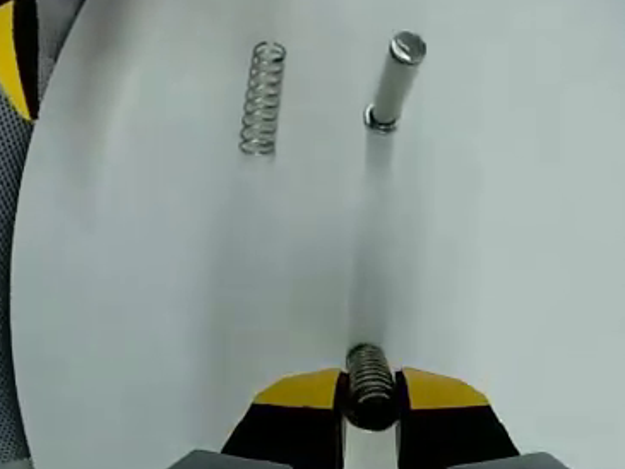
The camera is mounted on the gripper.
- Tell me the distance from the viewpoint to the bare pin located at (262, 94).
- Somewhere near 157 millimeters.
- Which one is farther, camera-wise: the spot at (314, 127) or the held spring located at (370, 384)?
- The spot at (314, 127) lies farther out.
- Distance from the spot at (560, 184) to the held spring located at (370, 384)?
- roughly 131 millimeters
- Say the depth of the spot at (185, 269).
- Roughly 149 millimeters.
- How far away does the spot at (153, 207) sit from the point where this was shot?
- That's 154 millimeters.
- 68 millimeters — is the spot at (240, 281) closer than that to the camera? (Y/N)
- N.
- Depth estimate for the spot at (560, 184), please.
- I'd say 146 millimeters.
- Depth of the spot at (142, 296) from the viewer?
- It's roughly 149 millimeters from the lens.
